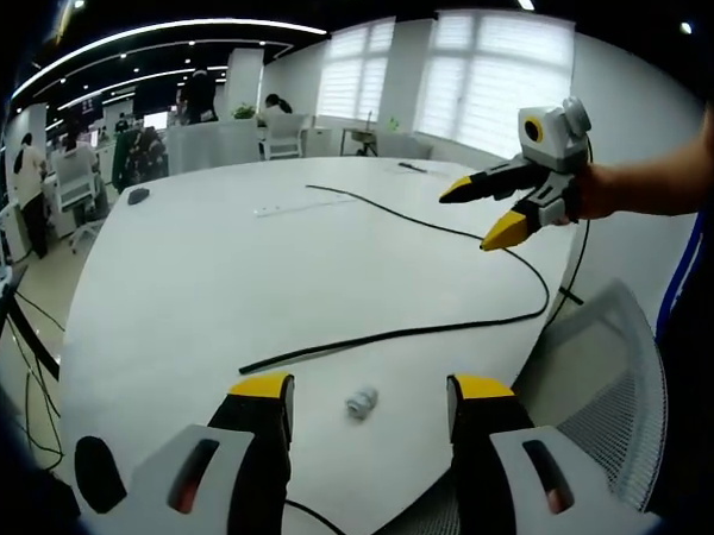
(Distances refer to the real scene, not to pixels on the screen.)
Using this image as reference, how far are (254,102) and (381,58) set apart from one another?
370.4 cm

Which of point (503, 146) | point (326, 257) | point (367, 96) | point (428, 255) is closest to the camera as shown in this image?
point (326, 257)

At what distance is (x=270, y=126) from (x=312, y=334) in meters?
3.141

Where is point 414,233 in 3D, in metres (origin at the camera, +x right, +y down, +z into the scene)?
(0.138, -0.081, 0.591)

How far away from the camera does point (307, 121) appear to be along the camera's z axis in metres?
3.322

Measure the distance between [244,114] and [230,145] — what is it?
297.1cm

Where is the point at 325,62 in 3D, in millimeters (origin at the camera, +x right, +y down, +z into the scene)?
(-696, -4107, 3811)

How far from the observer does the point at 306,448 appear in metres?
0.184

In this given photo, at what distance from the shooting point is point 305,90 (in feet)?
14.751

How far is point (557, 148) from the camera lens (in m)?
0.169

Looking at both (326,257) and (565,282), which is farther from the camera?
(565,282)

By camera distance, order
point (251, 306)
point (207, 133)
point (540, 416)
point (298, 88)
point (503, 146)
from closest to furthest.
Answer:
point (540, 416), point (251, 306), point (207, 133), point (503, 146), point (298, 88)

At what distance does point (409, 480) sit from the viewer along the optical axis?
6.45 inches

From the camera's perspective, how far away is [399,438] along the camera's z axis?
0.664 ft

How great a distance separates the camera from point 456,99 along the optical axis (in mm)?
2326

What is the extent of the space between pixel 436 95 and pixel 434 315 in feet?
10.475

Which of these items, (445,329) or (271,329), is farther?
(445,329)

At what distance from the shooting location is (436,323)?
344mm

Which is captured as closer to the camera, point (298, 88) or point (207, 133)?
point (207, 133)

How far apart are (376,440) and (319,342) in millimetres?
135

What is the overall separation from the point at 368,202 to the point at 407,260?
12.23 inches

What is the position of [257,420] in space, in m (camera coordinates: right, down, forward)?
(-0.034, 0.052, 0.070)

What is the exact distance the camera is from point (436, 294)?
402 millimetres
